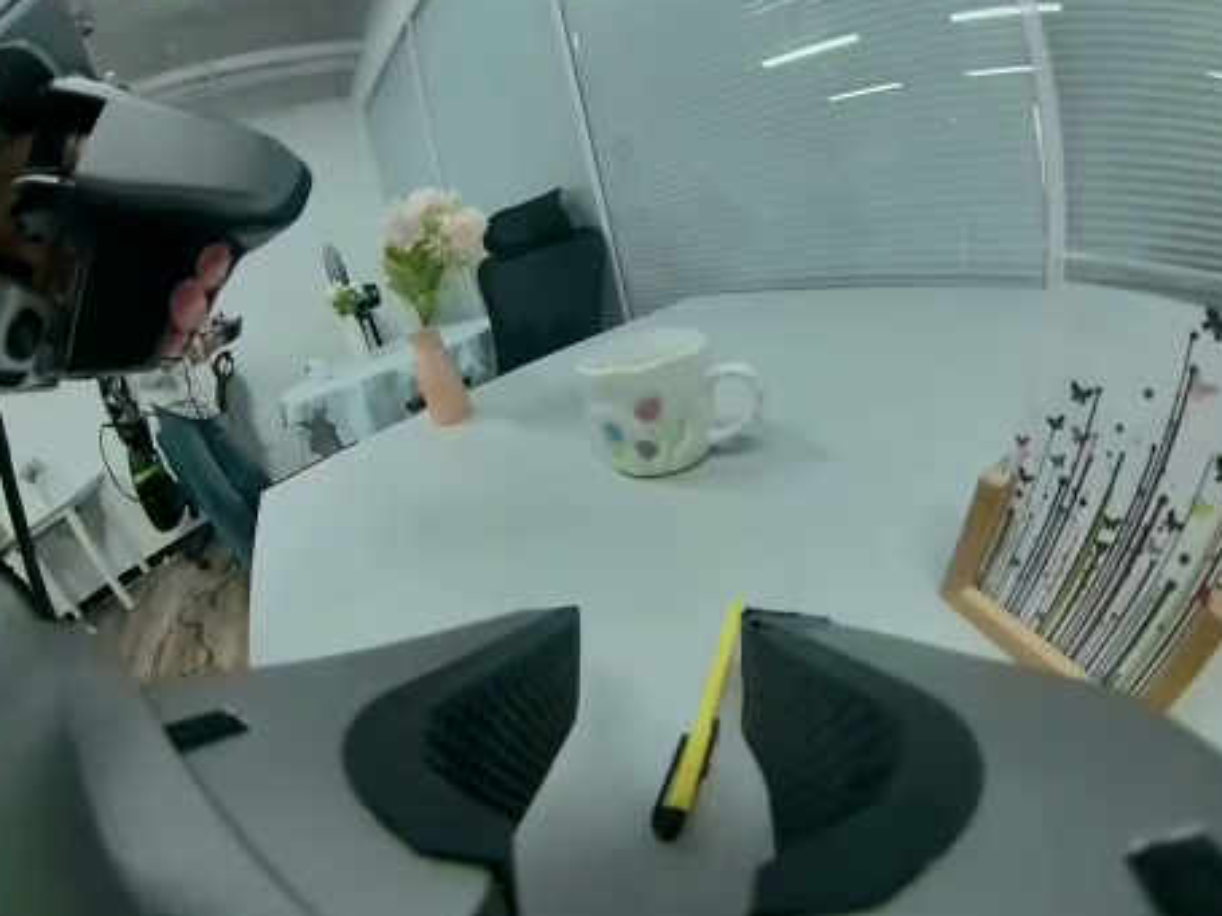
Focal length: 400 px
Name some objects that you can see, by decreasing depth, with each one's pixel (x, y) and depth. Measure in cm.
black office chair: [543, 278], 127.5 cm
pink vase: [439, 380], 49.6 cm
pink flower bouquet: [431, 235], 38.6 cm
white floral mug: [648, 393], 26.2 cm

